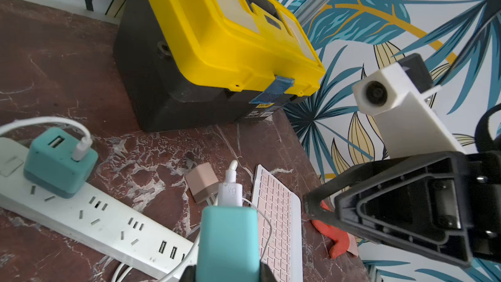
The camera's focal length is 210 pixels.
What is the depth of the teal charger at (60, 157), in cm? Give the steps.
Physical span ≈ 4.9 cm
Edge pixels: (42, 187), (73, 137)
Apparent span = √((73 - 42)² + (187 - 137)²) = 59 px
Depth = focal length × physical span / apparent span = 210 × 4.9 / 59 = 17.4 cm
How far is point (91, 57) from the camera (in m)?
0.29
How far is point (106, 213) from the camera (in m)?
0.20
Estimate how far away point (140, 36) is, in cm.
24.8
